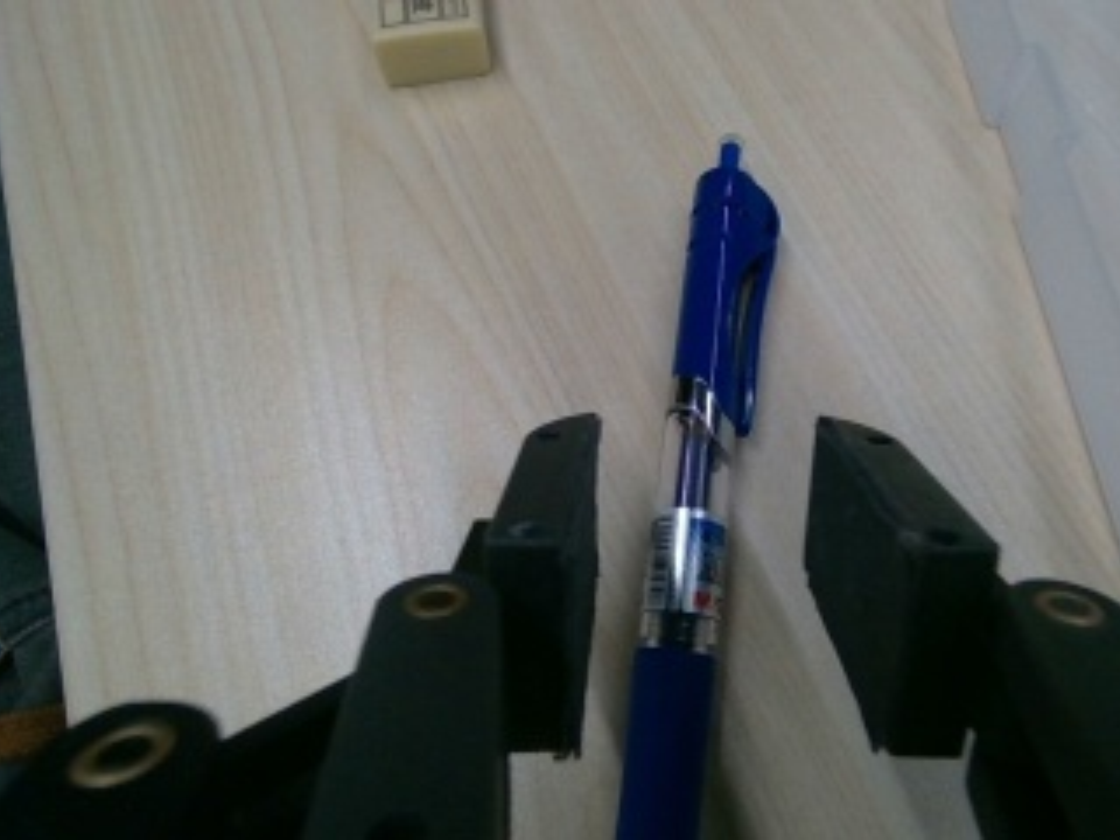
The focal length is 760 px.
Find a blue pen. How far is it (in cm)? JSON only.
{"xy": [736, 218], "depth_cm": 13.6}
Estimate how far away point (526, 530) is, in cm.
7.1
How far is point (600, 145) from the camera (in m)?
0.156
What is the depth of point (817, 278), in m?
0.142
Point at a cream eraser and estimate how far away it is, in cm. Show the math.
Location: (432, 43)
Opposite edges: (376, 43), (488, 43)
Apparent size = 488 - 376 = 112 px
Actual size ≈ 2.2 cm
Depth = focal length × actual size / apparent size = 760 × 2.2 / 112 = 14.9 cm
